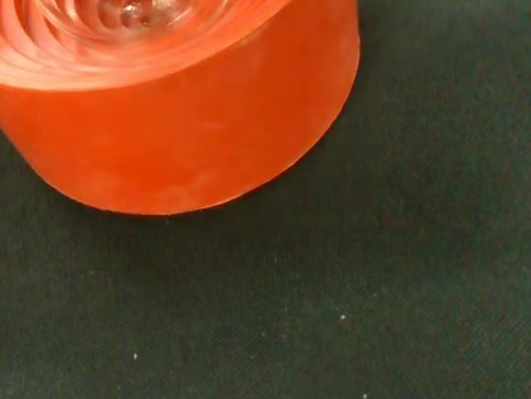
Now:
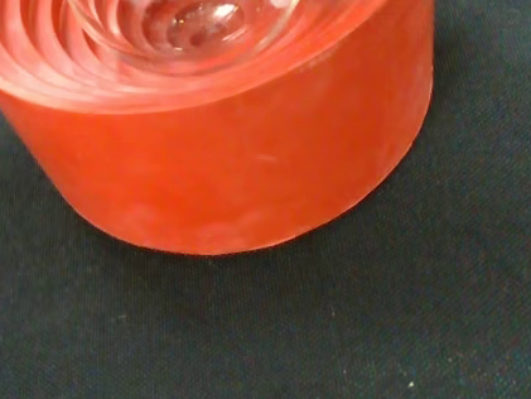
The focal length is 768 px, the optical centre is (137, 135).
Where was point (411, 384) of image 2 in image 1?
[343, 317]
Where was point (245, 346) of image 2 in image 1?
[199, 292]
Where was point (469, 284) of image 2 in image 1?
[392, 229]
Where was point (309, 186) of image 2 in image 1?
[250, 149]
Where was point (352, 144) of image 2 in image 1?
[286, 110]
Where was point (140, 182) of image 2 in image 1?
[101, 151]
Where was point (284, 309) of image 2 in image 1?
[233, 259]
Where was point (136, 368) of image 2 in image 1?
[104, 317]
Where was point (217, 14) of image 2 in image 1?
out of view
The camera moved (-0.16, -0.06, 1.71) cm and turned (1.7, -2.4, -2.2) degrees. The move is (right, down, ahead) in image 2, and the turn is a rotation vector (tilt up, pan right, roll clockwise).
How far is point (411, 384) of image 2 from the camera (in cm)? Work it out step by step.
Match in image 1: (343, 317)
Lens distortion: small
With the camera's turn undone = (343, 317) rotated by (-1.7, 2.4, 2.2) degrees = (372, 352)
Shift in x = 372 - 411 = -39 px
Pixels from centre = 372 - 137 = 235 px
Depth = (focal length · move right - pixels from centre · move ahead) / shift = (768 · (-0.16) - 235 · 1.71) / (-39) = (-122.88 - 401.85) / (-39) = -524.73 / (-39) = 13.5 cm
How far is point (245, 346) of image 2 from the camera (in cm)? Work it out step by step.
Match in image 1: (199, 292)
Lens distortion: small
With the camera's turn undone = (199, 292) rotated by (-1.7, 2.4, 2.2) degrees = (225, 320)
Shift in y = 320 - 346 = -26 px
Pixels from centre = 320 - 135 = 185 px
Depth = (focal length · move down - pixels from centre · move ahead) / shift = (768 · (-0.06) - 185 · 1.71) / (-26) = (-46.08 - 316.35) / (-26) = -362.43 / (-26) = 13.9 cm
